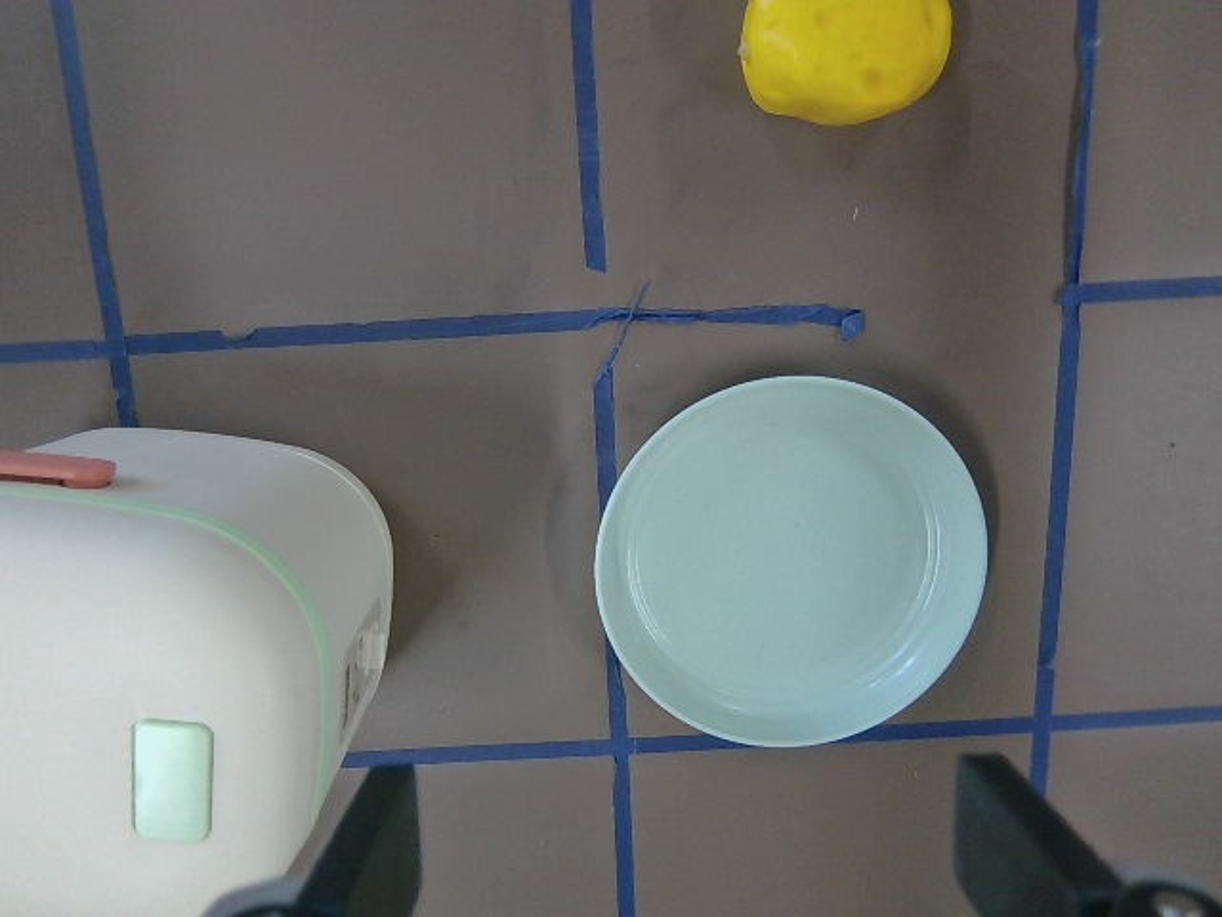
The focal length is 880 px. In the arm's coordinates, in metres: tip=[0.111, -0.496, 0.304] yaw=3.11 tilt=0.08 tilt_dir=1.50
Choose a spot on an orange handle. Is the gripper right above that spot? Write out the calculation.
Orange handle: pixel (20, 467)
Going straight down, the gripper lands at: (642, 478)
Offset right in the image ≈ -0.226 m
Offset up in the image ≈ 0.033 m
Image right, in the arm's axes = (cos(yaw), sin(yaw)) = (cos(3.11), sin(3.11)) = (-1.000, 0.032)
Image up, in the arm's axes = (-sin(yaw), cos(yaw)) = (-0.032, -1.000)
Move = offset right × image right + offset up × image up = -0.226 × (-1.000, 0.032) + 0.033 × (-0.032, -1.000) = (0.225, -0.040) m
Target = tip + move = (0.111, -0.496) + (0.225, -0.040) = (0.336, -0.536) m
Distance to move = √(0.225² + (-0.040)²) = 0.229 m
Lined up (within 0.02 m)? 0.229 ≥ 0.02, so no
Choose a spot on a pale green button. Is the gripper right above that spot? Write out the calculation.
Pale green button: pixel (172, 753)
Going straight down, the gripper lands at: (642, 478)
Offset right in the image ≈ -0.160 m
Offset up in the image ≈ -0.058 m
Image right, in the arm's axes = (cos(yaw), sin(yaw)) = (cos(3.11), sin(3.11)) = (-1.000, 0.032)
Image up, in the arm's axes = (-sin(yaw), cos(yaw)) = (-0.032, -1.000)
Move = offset right × image right + offset up × image up = -0.160 × (-1.000, 0.032) + (-0.058) × (-0.032, -1.000) = (0.162, 0.053) m
Target = tip + move = (0.111, -0.496) + (0.162, 0.053) = (0.273, -0.443) m
Distance to move = √(0.162² + 0.053²) = 0.170 m
Lined up (within 0.02 m)? 0.170 ≥ 0.02, so no
